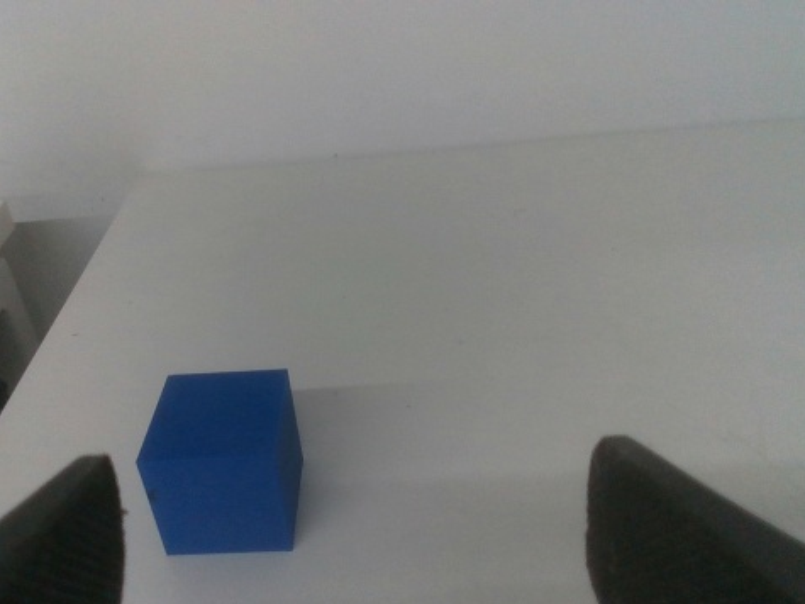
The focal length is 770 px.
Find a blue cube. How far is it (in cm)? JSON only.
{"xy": [222, 462], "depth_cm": 25.3}
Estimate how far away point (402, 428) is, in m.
0.335
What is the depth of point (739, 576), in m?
0.077
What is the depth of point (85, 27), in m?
0.557
